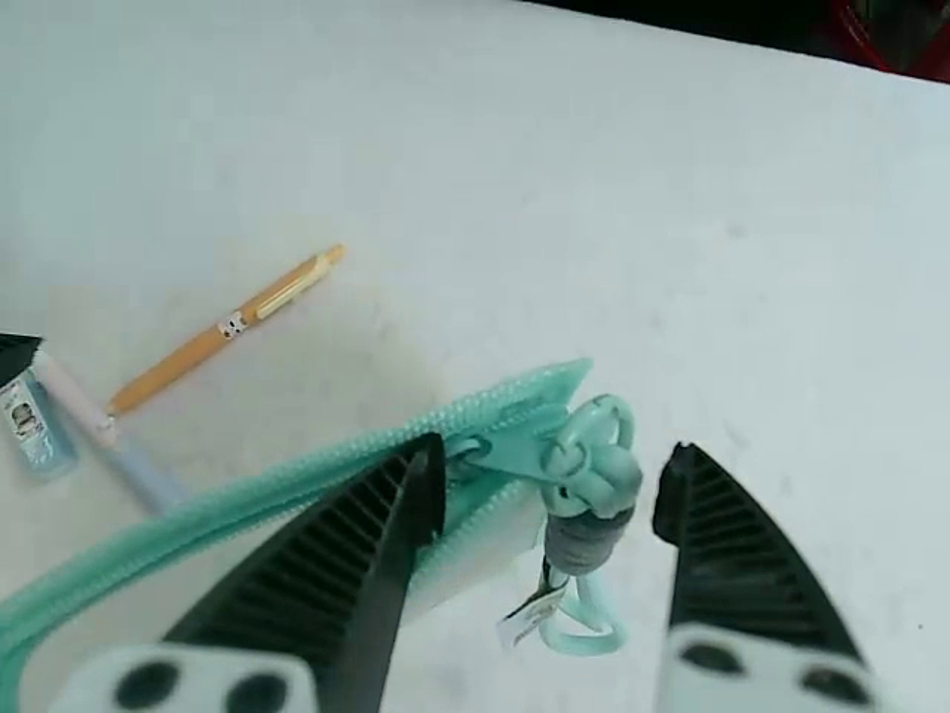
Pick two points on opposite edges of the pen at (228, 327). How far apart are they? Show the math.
Actual size ≈ 14.5 cm
Endpoints: (109, 410), (344, 249)
Size in the image = √((344 − 109)² + (410 − 249)²) = 285 px
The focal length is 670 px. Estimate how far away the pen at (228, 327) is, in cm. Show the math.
Depth = focal length × actual size / size in the image = 670 × 14.5 / 285 = 34.1 cm
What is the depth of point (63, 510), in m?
0.325
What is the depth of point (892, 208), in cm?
38.0
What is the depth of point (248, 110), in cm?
40.2
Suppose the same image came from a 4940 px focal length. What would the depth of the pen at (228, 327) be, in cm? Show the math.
Depth = focal length × actual size / size in the image = 4940 × 14.5 / 285 = 251.3 cm
